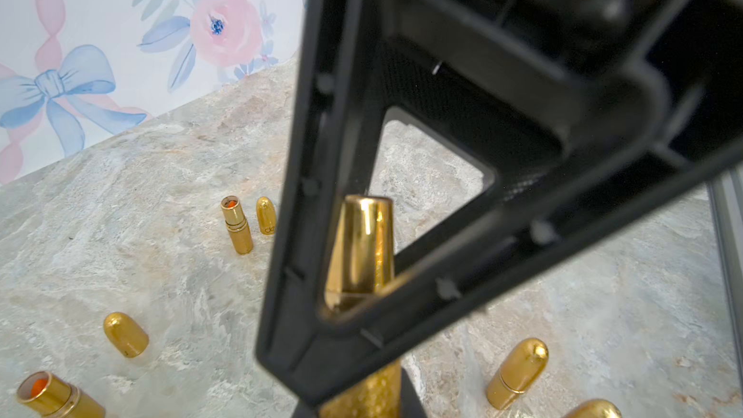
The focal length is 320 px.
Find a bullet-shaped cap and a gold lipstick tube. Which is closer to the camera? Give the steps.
Bullet-shaped cap: at (128, 336), depth: about 24.2 cm
Gold lipstick tube: at (67, 408), depth: about 19.6 cm
Depths: 19.6 < 24.2
Closer to the camera: gold lipstick tube
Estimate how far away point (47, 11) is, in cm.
38.4
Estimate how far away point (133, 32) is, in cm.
46.1
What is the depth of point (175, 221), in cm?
35.4
